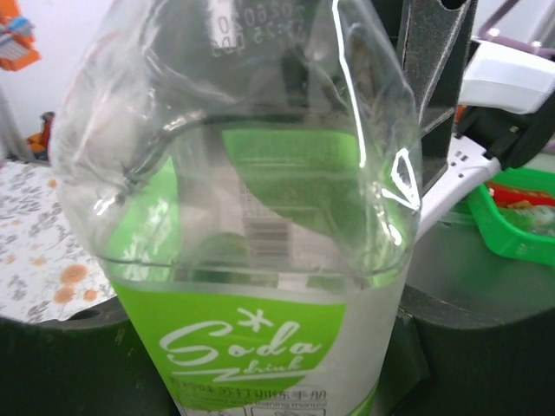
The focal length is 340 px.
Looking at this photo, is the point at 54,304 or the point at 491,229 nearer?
the point at 54,304

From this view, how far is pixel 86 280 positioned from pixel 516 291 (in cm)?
79.9

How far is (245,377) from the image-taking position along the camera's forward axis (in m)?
0.07

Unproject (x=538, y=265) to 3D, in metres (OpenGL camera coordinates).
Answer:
(0.567, -0.122, -0.722)

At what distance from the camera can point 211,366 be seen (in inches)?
2.63

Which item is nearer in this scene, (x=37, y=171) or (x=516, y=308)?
(x=516, y=308)

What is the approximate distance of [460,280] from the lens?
667 mm

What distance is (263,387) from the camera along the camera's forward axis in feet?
0.23

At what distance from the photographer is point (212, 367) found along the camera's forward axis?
6.7 cm

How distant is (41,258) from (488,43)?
692 mm

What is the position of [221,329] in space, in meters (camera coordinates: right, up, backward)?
(-0.010, -0.022, -0.062)

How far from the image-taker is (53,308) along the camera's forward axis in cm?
51.7

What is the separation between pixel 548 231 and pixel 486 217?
0.14 meters

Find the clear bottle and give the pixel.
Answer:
(260, 261)

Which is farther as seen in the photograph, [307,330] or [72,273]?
[72,273]

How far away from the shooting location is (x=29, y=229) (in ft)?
2.04

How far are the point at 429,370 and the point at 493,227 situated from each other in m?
0.77

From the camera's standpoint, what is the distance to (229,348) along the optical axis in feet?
0.21
